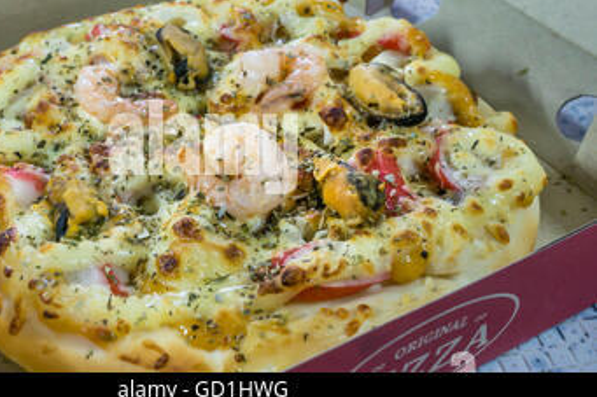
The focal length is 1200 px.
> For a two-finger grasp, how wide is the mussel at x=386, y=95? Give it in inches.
0.9 in
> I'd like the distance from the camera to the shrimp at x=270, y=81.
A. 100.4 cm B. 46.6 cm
B. 46.6 cm
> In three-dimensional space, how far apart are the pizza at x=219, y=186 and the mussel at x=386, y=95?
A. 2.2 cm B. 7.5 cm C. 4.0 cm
B. 7.5 cm
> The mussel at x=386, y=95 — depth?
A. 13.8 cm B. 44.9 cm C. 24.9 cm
B. 44.9 cm
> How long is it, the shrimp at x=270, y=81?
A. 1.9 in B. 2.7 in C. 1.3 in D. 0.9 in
A. 1.9 in
